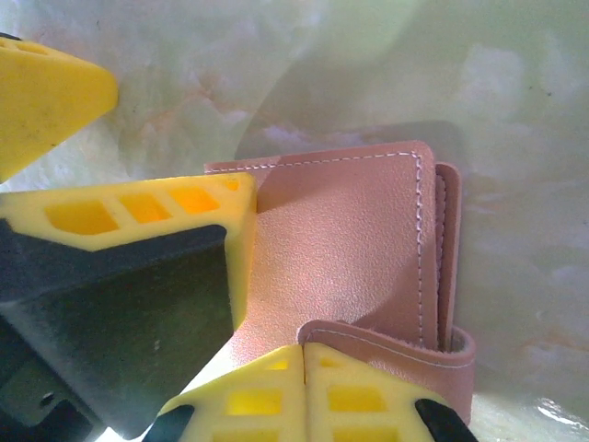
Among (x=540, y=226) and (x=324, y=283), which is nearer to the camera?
(x=540, y=226)

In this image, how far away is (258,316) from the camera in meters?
0.118

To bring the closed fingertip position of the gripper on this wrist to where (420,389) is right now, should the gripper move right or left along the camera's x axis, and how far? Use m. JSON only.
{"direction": "right", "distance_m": 0.021}

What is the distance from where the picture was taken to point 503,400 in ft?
0.297

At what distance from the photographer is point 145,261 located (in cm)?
5.8

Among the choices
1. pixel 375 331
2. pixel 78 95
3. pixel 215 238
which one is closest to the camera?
pixel 215 238

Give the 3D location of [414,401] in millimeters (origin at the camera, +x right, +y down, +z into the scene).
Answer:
(21, 32, 62)

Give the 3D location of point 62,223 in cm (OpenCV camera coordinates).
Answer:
(-4.1, 0.0, 6.1)

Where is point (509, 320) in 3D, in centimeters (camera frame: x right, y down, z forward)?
(5.2, 2.4, 8.7)

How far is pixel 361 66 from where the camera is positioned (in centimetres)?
9.7

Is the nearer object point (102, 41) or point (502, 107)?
point (502, 107)

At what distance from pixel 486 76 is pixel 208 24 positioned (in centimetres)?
9.2

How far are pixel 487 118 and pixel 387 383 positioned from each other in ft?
0.208

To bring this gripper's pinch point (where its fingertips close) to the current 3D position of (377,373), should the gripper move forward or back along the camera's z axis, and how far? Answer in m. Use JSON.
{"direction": "back", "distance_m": 0.020}

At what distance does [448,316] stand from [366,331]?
0.85 inches

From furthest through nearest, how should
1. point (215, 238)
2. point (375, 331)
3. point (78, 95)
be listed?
point (78, 95) → point (375, 331) → point (215, 238)

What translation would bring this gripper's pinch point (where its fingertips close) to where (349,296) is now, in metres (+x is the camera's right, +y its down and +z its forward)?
(0.013, -0.016, 0.006)

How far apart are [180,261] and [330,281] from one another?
1.95 inches

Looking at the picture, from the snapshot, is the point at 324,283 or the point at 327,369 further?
the point at 324,283

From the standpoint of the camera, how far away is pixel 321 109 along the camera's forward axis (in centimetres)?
10.6

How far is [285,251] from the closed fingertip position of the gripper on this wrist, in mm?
32

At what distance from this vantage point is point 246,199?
0.301ft

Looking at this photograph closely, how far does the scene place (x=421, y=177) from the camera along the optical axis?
85 mm

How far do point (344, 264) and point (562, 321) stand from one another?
0.052m

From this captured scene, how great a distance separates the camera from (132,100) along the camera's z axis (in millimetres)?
152

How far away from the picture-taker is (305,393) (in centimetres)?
6.6

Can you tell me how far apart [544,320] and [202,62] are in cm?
13.0
